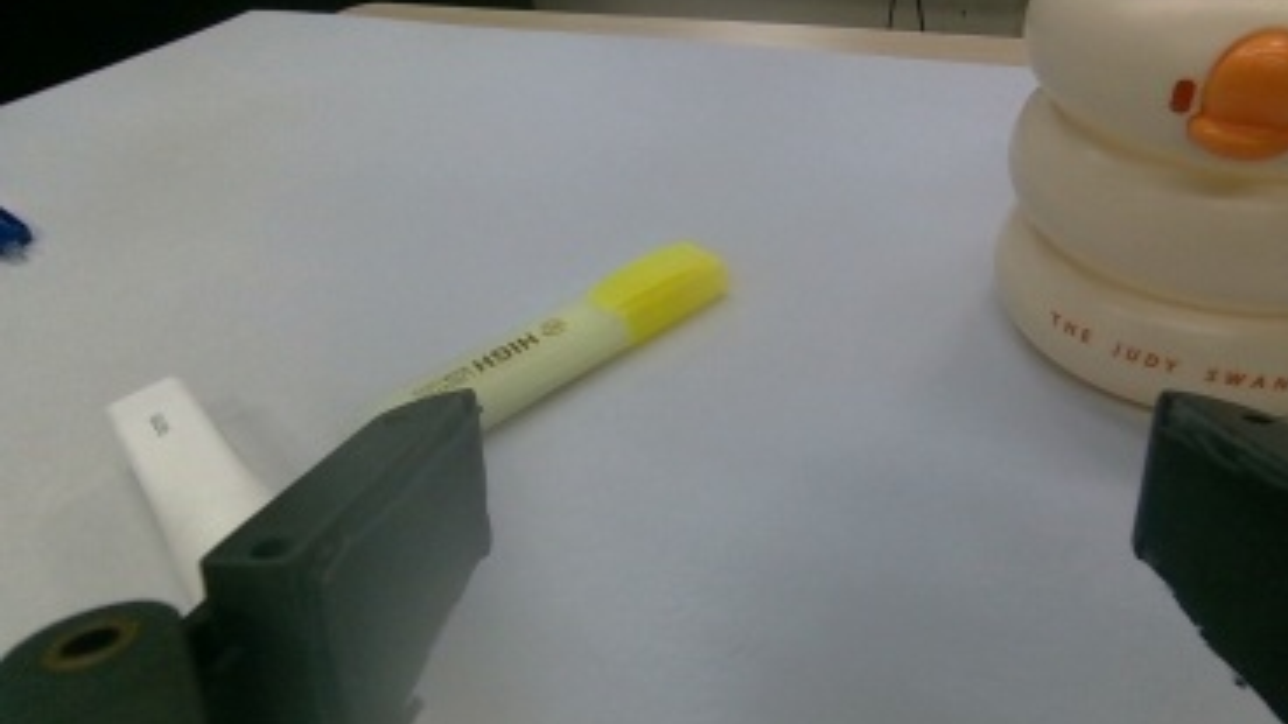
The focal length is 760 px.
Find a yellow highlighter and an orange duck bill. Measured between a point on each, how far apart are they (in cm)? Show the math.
Yellow highlighter: pixel (575, 330), depth: about 22.0 cm
Orange duck bill: pixel (1261, 96), depth: about 13.3 cm
Offset across the image: about 14.4 cm
Depth offset = 22.0 - 13.3 = 8.7 cm
Total distance = sqrt(offset across the image^2 + depth offset^2) = sqrt(14.4^2 + 8.7^2) = 16.8 cm
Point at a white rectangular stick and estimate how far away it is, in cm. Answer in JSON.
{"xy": [183, 470], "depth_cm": 18.0}
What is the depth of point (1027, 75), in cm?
36.0
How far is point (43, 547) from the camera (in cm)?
19.3
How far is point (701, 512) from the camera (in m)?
0.18
